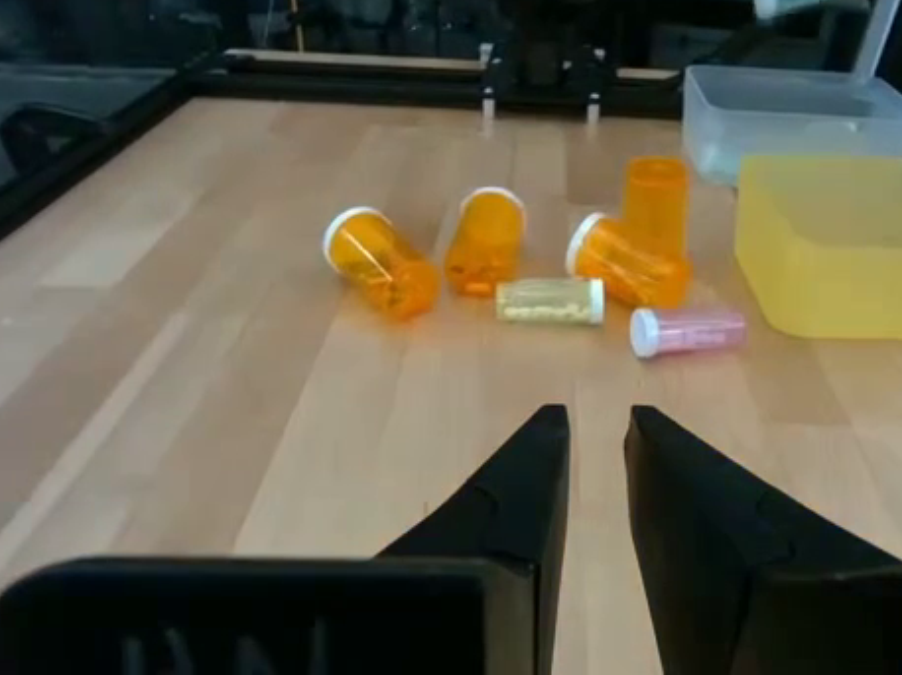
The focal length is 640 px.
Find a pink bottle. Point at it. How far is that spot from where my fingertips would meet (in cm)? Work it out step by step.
Where the fingertips would meet: at (600, 438), depth ≈ 11.0 cm
Pink bottle: at (686, 333), depth ≈ 35.7 cm
Forward = object depth - fingertip depth = 35.7 - 11.0 = 24.7 cm
Right of the fingertips ≈ 7.1 cm
Down from the fingertips ≈ -1.6 cm
Straight-line distance = √(forward² + right² + down²) = √(24.7² + 7.1² + (-1.6)²) = 25.7 cm
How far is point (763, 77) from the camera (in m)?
0.59
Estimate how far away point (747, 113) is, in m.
0.52
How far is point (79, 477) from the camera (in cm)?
27.7
